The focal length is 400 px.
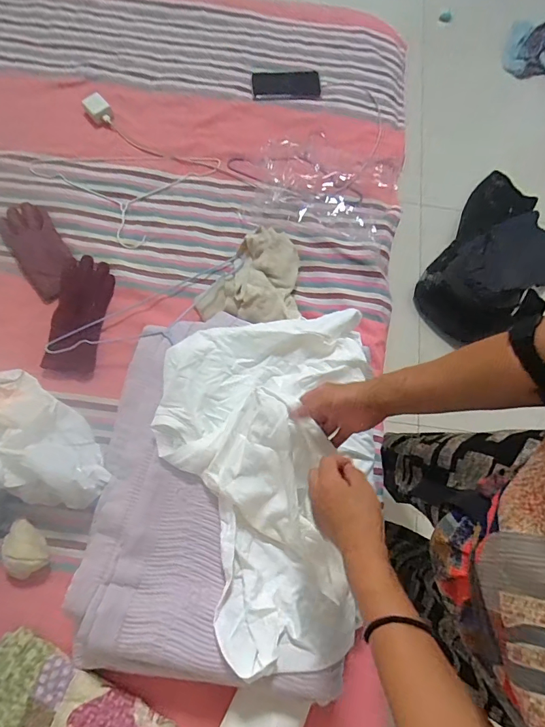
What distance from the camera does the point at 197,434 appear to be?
617 millimetres

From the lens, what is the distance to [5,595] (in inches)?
24.86

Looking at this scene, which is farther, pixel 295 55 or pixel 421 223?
pixel 421 223

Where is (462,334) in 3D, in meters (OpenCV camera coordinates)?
(0.650, -0.099, 1.370)

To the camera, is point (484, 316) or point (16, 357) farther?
point (484, 316)

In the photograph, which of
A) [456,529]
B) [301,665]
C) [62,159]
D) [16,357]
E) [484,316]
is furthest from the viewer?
[484,316]

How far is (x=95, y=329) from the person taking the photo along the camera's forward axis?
761 mm

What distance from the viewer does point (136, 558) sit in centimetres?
57.9

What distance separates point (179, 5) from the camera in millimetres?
1131

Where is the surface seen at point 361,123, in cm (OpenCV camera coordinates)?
(21.5, -57.8, 96.9)

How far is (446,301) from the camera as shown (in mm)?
1385

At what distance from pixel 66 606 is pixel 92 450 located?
227 millimetres

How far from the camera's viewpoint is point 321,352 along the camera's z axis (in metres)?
0.649

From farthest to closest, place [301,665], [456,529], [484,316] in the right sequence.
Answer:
[484,316] > [301,665] > [456,529]

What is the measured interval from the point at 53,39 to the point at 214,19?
0.427 m

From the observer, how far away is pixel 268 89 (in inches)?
39.34

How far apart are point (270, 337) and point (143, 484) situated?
0.299m

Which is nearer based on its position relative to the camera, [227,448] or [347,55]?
[227,448]

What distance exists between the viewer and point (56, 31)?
41.41 inches

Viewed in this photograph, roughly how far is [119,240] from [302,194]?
40.1 centimetres

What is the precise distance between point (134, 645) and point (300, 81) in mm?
1207

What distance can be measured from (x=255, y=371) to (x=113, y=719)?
532mm

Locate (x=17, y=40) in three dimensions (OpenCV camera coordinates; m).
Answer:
(-0.650, -0.824, 1.026)
